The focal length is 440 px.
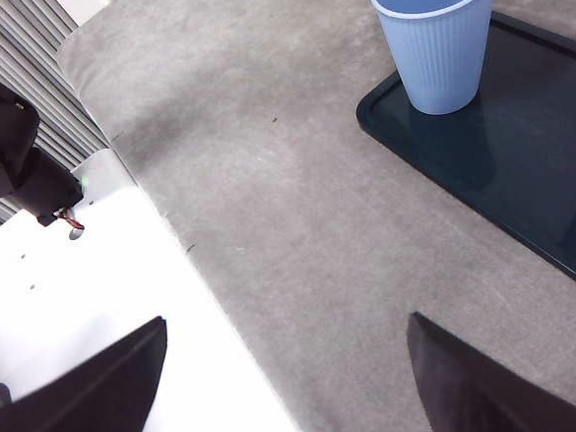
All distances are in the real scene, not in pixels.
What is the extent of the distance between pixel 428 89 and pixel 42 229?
16.98 inches

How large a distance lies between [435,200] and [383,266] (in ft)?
0.216

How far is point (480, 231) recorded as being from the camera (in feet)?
1.028

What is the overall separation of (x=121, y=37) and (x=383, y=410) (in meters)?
0.638

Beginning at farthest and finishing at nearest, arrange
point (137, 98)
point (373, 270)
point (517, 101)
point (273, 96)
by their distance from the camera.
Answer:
point (137, 98)
point (273, 96)
point (517, 101)
point (373, 270)

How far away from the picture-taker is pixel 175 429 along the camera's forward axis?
0.321 meters

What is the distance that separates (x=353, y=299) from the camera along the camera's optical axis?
322 millimetres

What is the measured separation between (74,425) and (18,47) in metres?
1.332

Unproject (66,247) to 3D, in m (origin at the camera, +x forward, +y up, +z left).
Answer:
(0.470, -0.033, 0.234)

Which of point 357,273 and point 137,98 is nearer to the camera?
point 357,273

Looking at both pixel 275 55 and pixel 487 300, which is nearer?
pixel 487 300

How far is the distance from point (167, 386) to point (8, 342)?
0.200 metres

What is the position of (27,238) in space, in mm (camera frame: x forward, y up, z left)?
(504, -26, 296)

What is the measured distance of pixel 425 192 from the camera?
13.63 inches

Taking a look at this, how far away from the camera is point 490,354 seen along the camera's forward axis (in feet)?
0.890

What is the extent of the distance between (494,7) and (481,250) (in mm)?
253

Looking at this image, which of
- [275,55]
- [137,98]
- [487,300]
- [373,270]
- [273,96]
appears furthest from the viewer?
[137,98]

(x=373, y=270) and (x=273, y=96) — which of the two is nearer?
(x=373, y=270)

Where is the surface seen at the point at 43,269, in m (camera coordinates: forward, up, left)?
(0.466, -0.056, 0.256)

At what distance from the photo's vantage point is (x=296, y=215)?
381mm

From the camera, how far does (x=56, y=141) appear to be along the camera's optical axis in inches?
53.27

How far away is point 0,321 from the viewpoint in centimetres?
44.9

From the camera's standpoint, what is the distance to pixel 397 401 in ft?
0.908
